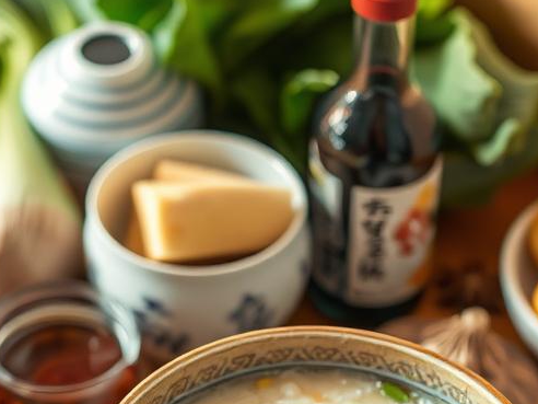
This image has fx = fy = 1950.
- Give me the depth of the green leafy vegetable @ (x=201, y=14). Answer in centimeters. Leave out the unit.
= 84.4
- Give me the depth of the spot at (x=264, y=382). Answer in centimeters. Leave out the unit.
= 71.1
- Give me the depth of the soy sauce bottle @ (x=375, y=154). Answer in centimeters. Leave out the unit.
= 77.2
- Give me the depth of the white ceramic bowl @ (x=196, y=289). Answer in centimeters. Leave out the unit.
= 76.8
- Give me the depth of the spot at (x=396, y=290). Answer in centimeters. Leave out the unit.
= 81.5
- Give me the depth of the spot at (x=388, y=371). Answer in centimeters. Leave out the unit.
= 70.4
